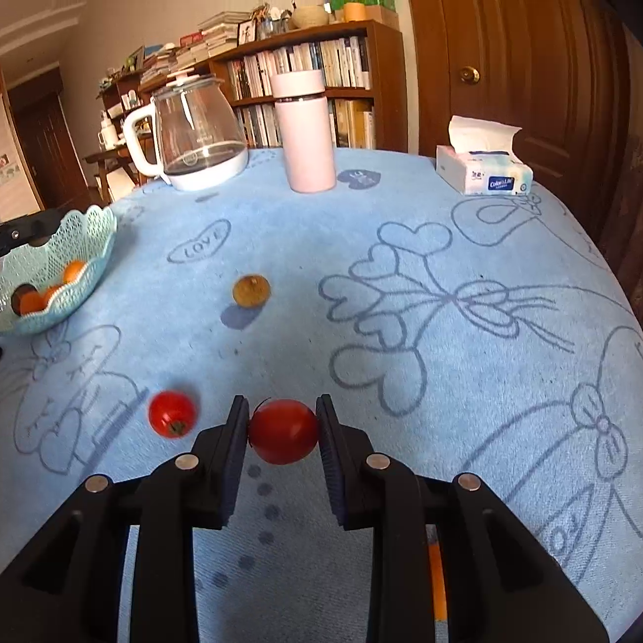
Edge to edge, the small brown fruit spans 2.9 centimetres.
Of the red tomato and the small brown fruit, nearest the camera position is the red tomato.
